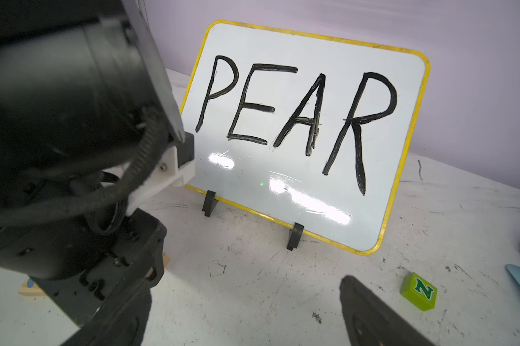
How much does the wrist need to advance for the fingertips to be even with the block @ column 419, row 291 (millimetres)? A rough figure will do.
105 mm
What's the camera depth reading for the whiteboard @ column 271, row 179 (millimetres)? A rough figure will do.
307 mm
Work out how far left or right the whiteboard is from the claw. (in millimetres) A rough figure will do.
41 mm to the right
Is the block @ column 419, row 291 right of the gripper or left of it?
right
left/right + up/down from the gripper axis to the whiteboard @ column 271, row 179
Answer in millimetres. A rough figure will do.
41 mm to the right / 55 mm down
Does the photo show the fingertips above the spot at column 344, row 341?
yes
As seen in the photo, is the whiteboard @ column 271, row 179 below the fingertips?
no
